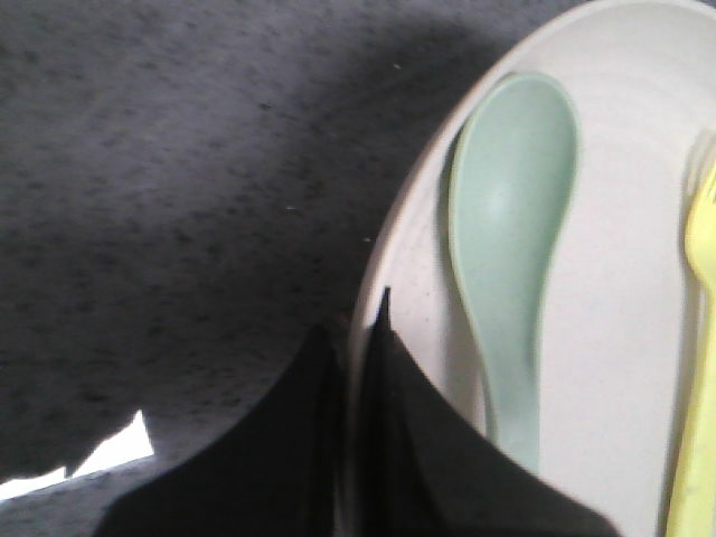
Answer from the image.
How far back from the lens is the surface at (274, 195)? No need to be exact.
190 mm
I want to know how far the pale green spoon at (509, 235) is from the camera. No need to be exact.
164 mm
For the yellow fork at (699, 337) and the surface at (182, 71), which is farther from the camera?
the yellow fork at (699, 337)
What distance separates the pale green spoon at (509, 235) from the yellow fork at (699, 337)? No need to be exact.
109 mm
Which lies at a shorter distance from the camera: the surface at (169, 341) or the plate at (627, 291)?
the surface at (169, 341)
distance camera the surface at (517, 330)
No need to be exact.
170 mm
Could you estimate how far the surface at (349, 21) is from the camera? No need to be exact.
214 mm
For this image, determine the depth of the surface at (243, 368). No need to be exact.
179 mm
